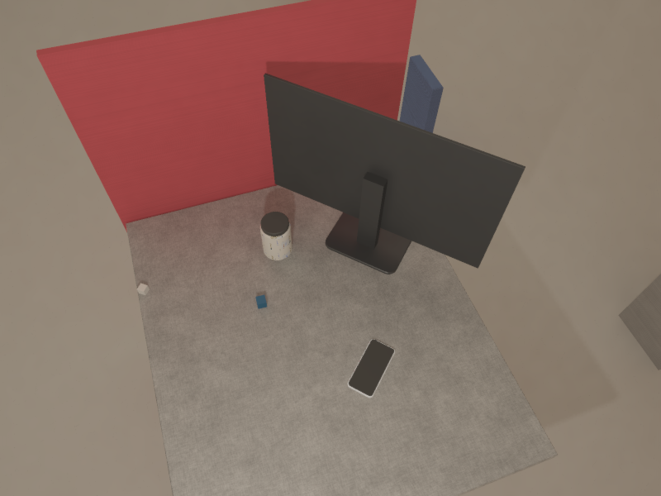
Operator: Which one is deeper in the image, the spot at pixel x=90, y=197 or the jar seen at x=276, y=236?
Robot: The spot at pixel x=90, y=197.
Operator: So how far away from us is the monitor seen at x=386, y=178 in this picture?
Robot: 1.29 m.
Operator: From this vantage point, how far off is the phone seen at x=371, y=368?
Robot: 1.30 m.
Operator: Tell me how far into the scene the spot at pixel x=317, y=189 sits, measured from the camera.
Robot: 1.46 m.
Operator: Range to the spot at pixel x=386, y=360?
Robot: 1.32 m.
